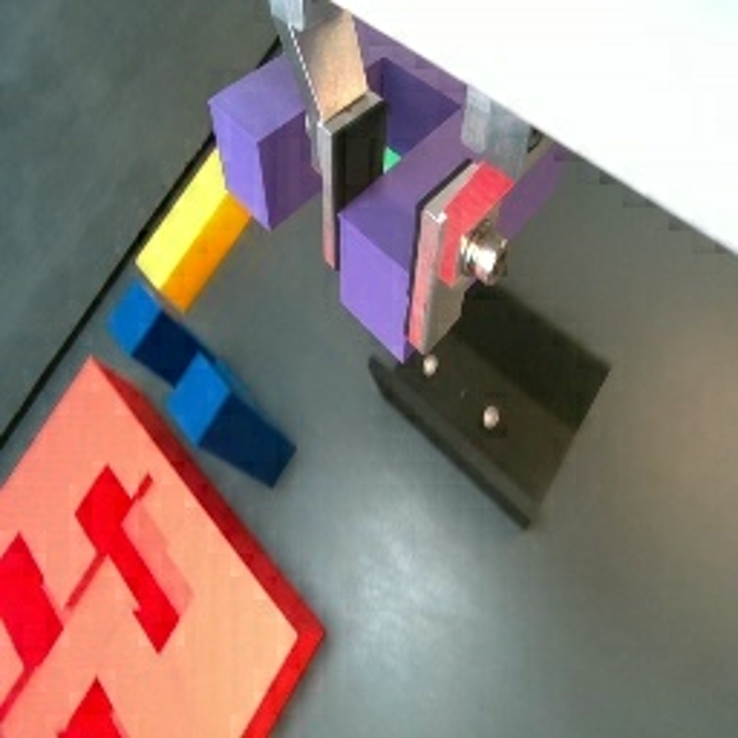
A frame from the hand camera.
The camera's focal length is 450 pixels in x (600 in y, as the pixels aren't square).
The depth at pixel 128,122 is 41.6 cm.
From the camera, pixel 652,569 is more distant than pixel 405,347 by 11.7 cm.
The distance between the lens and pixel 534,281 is 33.2 cm.
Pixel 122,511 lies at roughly 35.0 cm from the camera.
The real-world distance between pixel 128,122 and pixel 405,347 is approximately 39.1 cm.
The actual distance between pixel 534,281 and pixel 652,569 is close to 16.0 cm.
